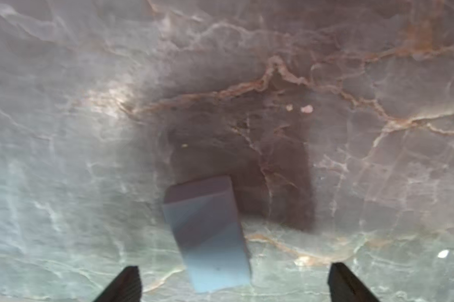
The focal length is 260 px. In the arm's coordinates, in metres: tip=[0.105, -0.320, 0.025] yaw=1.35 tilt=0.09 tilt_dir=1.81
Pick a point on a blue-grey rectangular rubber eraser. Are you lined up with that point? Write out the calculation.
Blue-grey rectangular rubber eraser: at (200, 206)
Spot straight below the gripper: (233, 262)
Gap right in the image ≈ -0.011 m
Gap up in the image ≈ 0.026 m
Image right, in the arm's axes = (cos(yaw), sin(yaw)) = (cos(1.35), sin(1.35)) = (0.219, 0.976)
Image up, in the arm's axes = (-sin(yaw), cos(yaw)) = (-0.976, 0.219)
Move = gap right × image right + gap up × image up = -0.011 × (0.219, 0.976) + 0.026 × (-0.976, 0.219) = (-0.028, -0.005) m
Target = tip + move = (0.105, -0.320) + (-0.028, -0.005) = (0.077, -0.325) m
Length of the move = √((-0.028)² + (-0.005)²) = 0.028 m
Lined up (within 0.02 m)? 0.028 ≥ 0.02, so no
